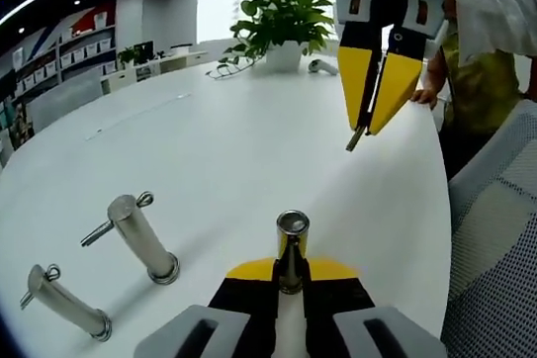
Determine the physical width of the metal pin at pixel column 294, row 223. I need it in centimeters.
1.3
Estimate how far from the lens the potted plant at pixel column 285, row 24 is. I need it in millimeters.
609
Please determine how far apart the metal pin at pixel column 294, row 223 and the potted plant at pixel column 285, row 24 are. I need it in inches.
29.0
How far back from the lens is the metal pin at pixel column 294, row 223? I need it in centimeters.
9.0
